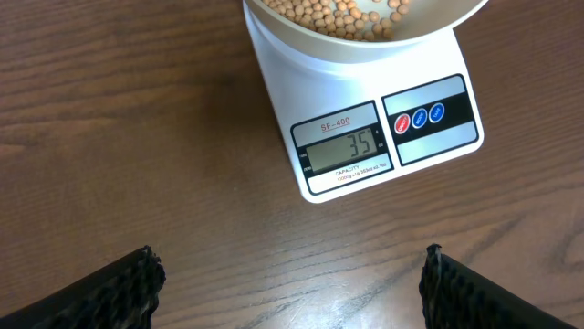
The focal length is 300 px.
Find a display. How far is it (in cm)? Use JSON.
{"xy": [351, 146], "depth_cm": 22.3}
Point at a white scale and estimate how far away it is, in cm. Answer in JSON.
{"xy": [380, 119], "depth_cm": 22.4}
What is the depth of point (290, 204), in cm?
23.6
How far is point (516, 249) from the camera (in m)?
0.242
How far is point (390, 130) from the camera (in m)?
0.225
